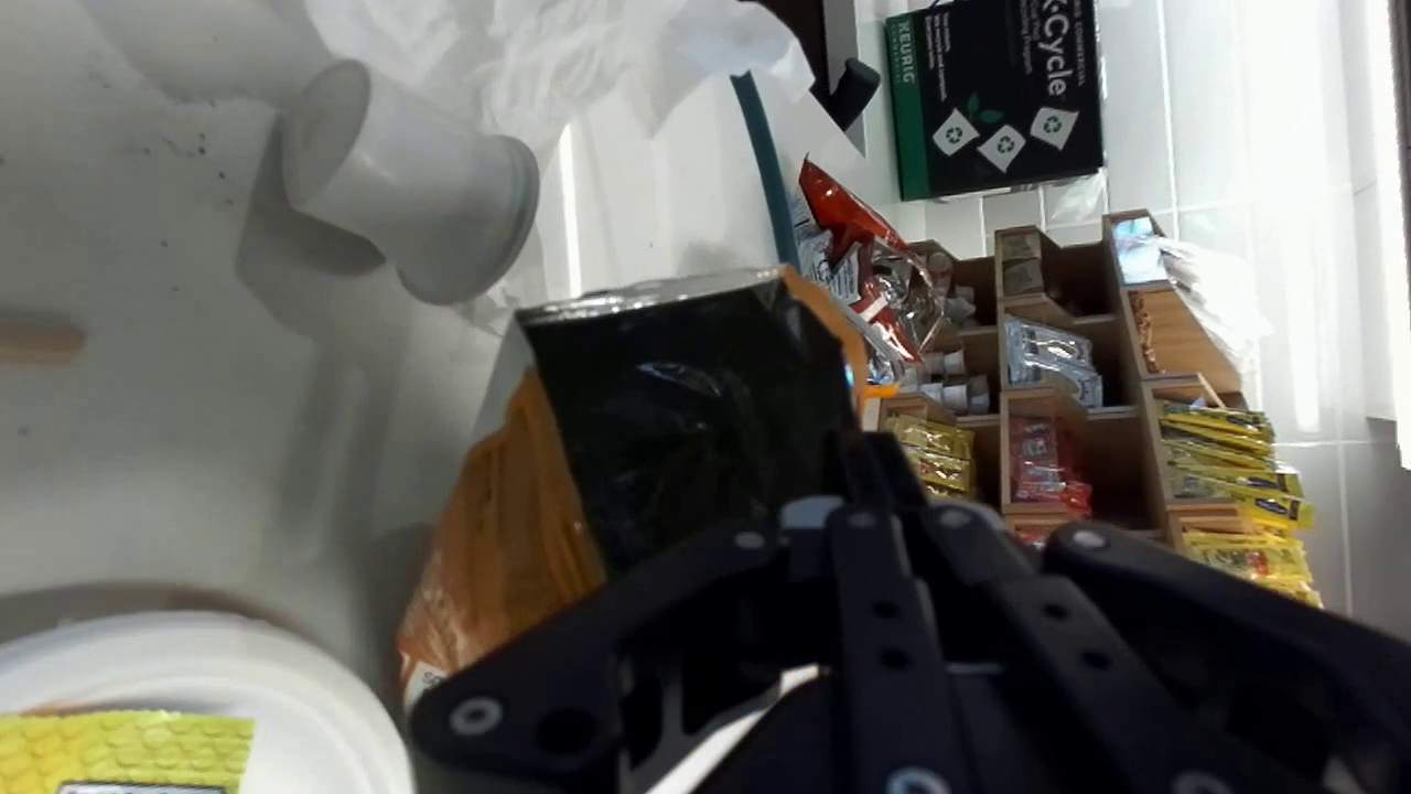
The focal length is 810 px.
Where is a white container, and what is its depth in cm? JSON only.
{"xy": [419, 183], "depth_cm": 18.2}
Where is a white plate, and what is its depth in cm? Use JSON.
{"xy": [198, 663], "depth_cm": 14.8}
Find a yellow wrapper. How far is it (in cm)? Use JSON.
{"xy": [81, 753], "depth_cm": 13.1}
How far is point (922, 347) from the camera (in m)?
0.564
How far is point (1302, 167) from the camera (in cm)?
126.4
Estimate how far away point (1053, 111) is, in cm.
108.9
